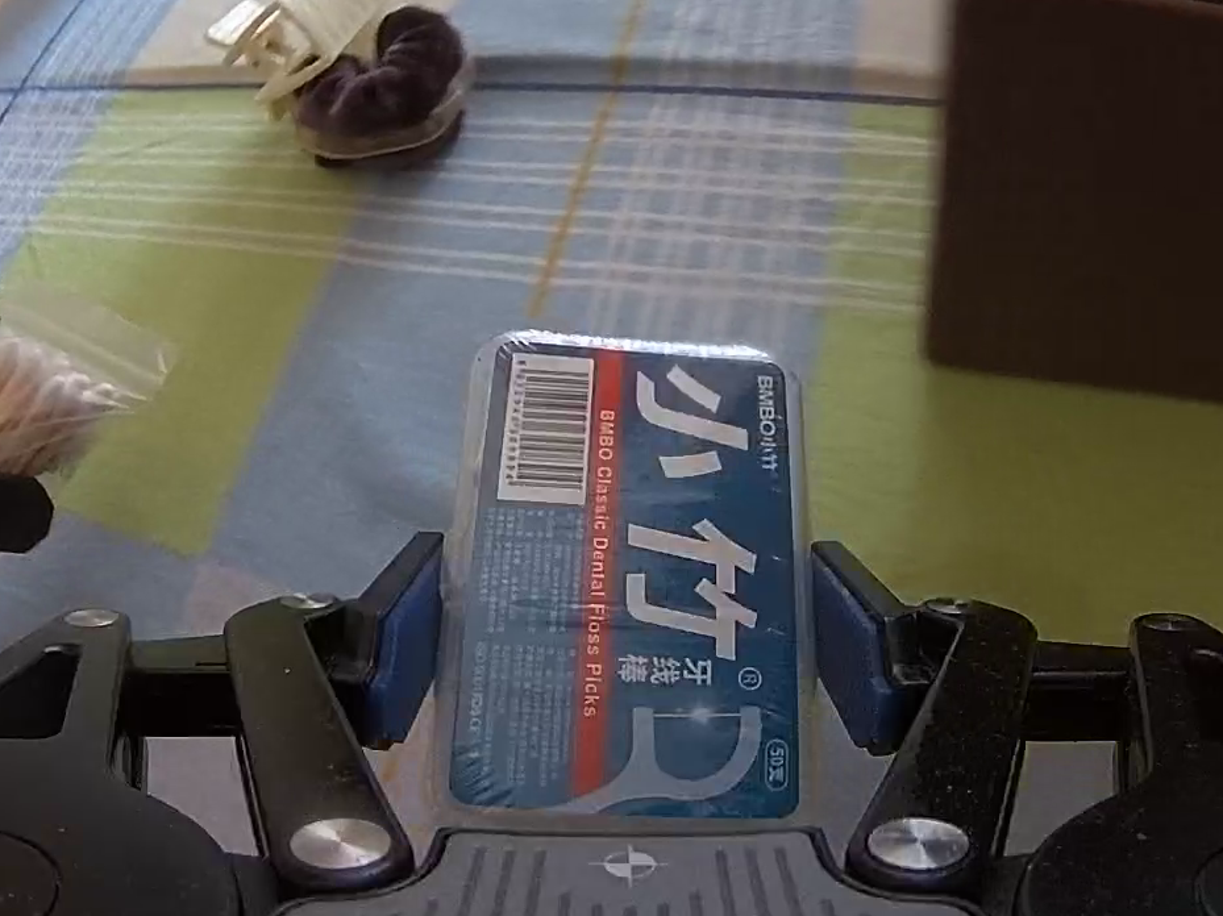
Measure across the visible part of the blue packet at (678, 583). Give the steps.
Real size ≈ 4.7 cm
Edge pixels: (446, 577), (805, 587)
Size in pixels = √((805 - 446)² + (587 - 577)²) = 359 px
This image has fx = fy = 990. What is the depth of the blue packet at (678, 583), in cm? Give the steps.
Distance = focal length × real size / size in pixels = 990 × 4.7 / 359 = 13.0 cm
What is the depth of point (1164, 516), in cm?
20.0
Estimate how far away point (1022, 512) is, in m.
0.209
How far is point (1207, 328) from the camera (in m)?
0.188
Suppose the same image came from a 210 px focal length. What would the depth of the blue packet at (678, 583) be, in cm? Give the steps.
Distance = focal length × real size / size in pixels = 210 × 4.7 / 359 = 2.7 cm
